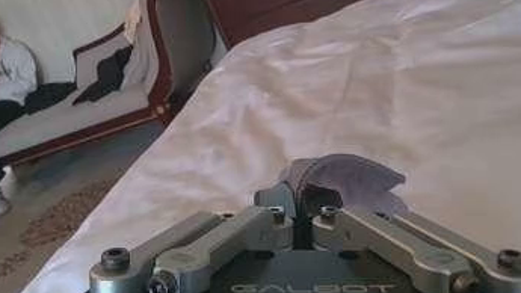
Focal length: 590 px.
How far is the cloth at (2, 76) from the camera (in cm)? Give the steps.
Physical size ~ 44.2 cm
Opposite edges: (1, 38), (4, 100)
Size in pixels = sqrt((4 - 1)**2 + (100 - 38)**2) = 62 px
Distance = focal length * physical size / size in pixels = 590 * 44.2 / 62 = 420.6 cm
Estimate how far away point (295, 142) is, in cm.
83.8
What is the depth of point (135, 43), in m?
3.176
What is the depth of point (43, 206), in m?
3.246
